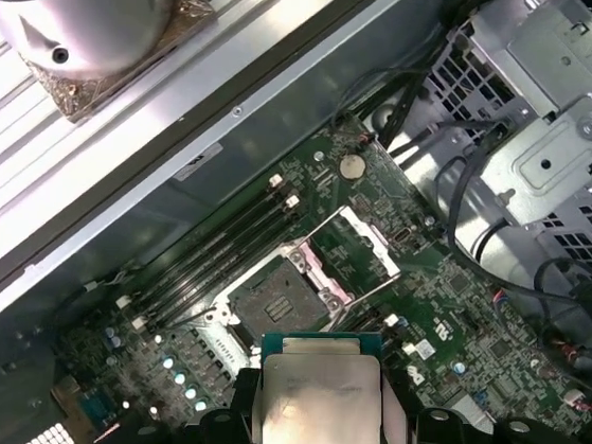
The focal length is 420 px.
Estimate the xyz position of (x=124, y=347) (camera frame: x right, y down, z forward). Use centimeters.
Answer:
(-13.4, 9.8, 32.7)

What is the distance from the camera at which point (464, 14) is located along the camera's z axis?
26.9cm

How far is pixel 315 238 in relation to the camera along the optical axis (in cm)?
33.1

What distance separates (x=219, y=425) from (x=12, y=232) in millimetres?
341

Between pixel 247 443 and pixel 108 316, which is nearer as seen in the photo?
pixel 247 443

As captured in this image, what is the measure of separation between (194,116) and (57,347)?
0.25m

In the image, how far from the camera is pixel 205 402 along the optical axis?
1.047 ft

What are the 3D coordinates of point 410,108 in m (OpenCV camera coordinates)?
(0.097, -0.096, 0.354)

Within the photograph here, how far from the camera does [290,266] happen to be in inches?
12.82

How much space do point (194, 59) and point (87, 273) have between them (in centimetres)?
20.6

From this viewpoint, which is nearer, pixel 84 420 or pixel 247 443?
pixel 247 443

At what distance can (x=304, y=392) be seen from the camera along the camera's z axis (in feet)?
0.50

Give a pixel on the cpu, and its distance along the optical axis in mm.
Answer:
[321,404], 151 mm

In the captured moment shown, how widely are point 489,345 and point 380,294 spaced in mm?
93

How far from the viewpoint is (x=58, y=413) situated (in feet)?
0.95

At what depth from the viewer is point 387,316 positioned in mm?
307

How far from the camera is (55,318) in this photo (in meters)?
0.28
